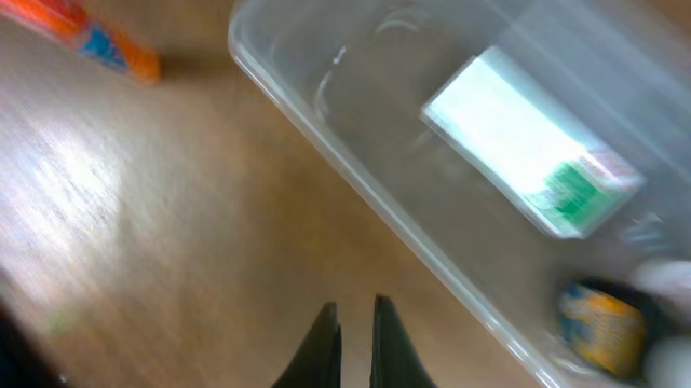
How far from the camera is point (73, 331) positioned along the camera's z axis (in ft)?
0.943

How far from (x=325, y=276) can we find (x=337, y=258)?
16mm

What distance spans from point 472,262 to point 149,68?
288mm

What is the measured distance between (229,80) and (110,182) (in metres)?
0.131

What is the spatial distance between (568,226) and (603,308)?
49 mm

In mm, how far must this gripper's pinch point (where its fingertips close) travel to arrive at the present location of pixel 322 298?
173

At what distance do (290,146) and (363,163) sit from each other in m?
0.058

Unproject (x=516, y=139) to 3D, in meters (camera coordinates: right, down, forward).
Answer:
(0.108, -0.033, 0.217)

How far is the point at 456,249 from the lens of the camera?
0.250 metres

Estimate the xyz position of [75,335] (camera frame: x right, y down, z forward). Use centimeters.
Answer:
(-22.1, 11.9, 28.7)

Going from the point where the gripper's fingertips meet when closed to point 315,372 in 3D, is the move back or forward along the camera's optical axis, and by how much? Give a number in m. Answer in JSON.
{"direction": "back", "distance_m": 0.035}

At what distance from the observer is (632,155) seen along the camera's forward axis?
239mm

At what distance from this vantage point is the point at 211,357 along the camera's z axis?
27.1 cm

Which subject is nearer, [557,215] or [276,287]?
[557,215]

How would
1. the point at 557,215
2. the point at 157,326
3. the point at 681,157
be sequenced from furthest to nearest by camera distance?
1. the point at 157,326
2. the point at 681,157
3. the point at 557,215

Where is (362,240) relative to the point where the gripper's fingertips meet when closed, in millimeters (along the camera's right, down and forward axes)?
(15, 1, 165)

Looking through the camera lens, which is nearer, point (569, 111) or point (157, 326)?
point (569, 111)

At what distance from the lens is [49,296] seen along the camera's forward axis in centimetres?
29.2

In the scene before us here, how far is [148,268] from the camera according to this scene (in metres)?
0.281

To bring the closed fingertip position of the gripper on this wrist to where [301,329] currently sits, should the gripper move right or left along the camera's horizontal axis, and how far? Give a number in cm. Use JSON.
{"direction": "left", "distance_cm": 3.0}

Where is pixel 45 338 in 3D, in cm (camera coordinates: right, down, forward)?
(-24.8, 12.3, 29.1)

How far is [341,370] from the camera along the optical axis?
25.6 centimetres

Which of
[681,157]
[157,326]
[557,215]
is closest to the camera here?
[557,215]

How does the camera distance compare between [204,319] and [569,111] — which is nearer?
[569,111]

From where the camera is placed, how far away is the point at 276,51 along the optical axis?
27.6cm

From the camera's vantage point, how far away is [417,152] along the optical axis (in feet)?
0.845

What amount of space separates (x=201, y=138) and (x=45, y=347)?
0.721 feet
